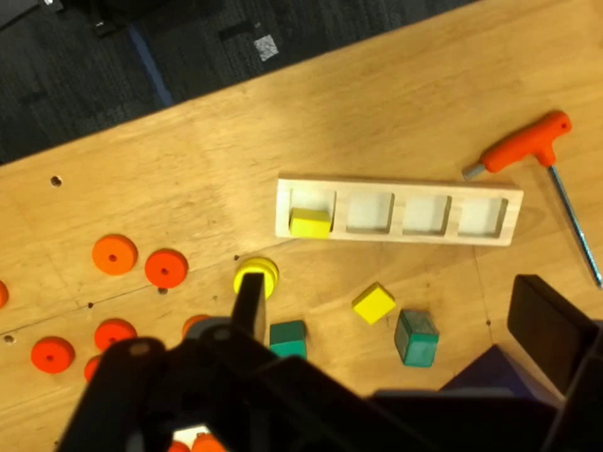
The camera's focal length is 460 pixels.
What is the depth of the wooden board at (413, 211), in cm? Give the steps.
True span ~ 21.4 cm
Endpoints: (276, 206), (517, 215)
Span in pixels = sqrt((517 - 276)**2 + (215 - 206)**2) = 241 px
Distance from the camera = focal length * true span / span in pixels = 460 * 21.4 / 241 = 40.8 cm
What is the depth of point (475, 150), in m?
0.40
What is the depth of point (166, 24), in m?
1.19
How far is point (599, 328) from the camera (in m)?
0.12
